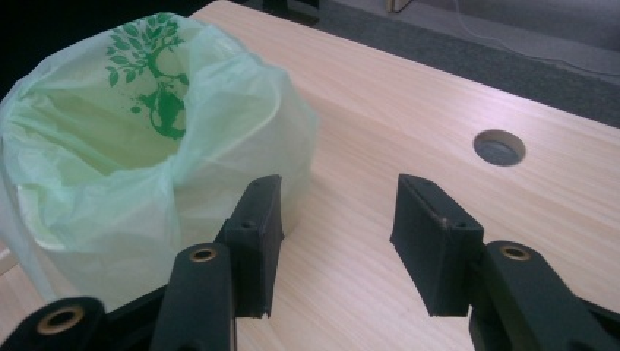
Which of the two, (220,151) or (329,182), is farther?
(329,182)

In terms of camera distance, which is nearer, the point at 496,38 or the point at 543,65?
the point at 543,65

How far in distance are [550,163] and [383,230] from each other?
181 millimetres

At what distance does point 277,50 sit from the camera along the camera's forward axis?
1.561 ft

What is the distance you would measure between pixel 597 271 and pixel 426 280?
264 mm

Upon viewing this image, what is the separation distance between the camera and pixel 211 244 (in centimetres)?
7.2

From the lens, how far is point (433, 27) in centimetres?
154.5

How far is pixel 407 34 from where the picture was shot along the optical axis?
153.3cm

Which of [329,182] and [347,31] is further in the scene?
[347,31]

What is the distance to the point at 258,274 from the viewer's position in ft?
0.246

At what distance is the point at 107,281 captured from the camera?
16.4 centimetres

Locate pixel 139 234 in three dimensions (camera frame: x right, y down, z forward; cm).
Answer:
(-8.2, 2.8, 15.2)

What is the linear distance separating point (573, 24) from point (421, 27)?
661mm

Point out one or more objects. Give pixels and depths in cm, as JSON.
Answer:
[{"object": "bag", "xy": [125, 146], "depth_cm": 27.9}]

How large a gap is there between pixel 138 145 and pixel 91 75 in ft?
0.231

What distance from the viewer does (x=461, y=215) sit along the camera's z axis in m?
0.077

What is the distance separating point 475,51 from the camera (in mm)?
1406

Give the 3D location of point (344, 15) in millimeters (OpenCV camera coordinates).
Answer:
(186, -857, 1691)
